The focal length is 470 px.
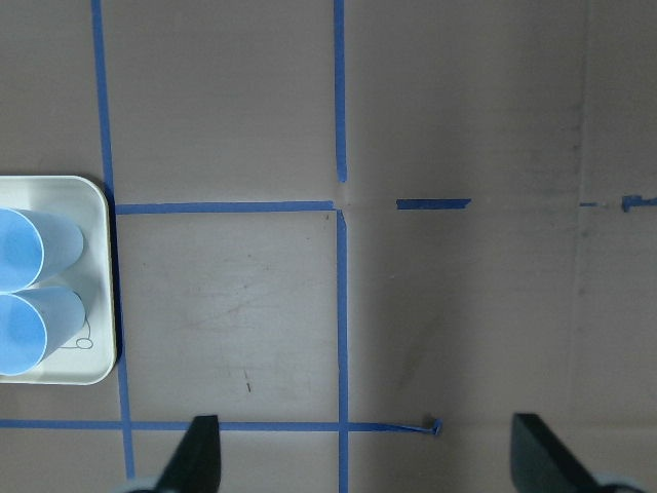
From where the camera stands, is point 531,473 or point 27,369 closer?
point 531,473

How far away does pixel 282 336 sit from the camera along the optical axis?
508 millimetres

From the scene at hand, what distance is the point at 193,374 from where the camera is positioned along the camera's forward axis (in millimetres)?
518

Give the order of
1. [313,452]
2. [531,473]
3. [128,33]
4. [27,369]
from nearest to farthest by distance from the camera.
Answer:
[531,473] → [27,369] → [128,33] → [313,452]

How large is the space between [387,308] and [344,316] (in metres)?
0.046

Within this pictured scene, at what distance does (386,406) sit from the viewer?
513 millimetres

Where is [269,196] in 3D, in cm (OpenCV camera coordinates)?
(-6.5, -5.1, 48.9)

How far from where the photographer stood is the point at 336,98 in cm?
47.3

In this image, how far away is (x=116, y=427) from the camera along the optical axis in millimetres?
530

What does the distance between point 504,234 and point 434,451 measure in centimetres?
24.7

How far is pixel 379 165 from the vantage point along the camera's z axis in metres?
0.480

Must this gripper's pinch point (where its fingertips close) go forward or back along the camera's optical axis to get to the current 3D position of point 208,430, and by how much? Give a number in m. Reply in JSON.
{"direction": "back", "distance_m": 0.028}

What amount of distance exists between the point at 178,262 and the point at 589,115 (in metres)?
0.442

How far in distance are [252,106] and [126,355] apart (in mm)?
301

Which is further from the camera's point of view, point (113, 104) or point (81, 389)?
point (81, 389)

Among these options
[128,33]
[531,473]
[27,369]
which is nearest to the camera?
[531,473]

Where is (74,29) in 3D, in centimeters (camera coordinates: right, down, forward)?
(-26.0, -21.8, 47.5)

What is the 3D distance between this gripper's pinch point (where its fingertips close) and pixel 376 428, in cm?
38.5

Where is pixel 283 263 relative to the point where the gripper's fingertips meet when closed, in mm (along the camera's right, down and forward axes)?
(-63, -40, 337)

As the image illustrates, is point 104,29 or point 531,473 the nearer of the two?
point 531,473

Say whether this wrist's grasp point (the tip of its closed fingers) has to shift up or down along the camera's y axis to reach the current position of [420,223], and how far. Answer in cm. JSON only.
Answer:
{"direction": "up", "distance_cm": 8.2}

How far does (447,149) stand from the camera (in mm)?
475

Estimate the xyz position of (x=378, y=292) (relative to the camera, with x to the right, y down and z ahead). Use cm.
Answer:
(4.8, 4.8, 49.7)

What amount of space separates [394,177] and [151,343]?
0.316 m

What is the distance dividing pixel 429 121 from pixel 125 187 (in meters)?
0.319

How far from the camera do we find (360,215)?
488 millimetres

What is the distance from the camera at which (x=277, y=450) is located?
0.525m
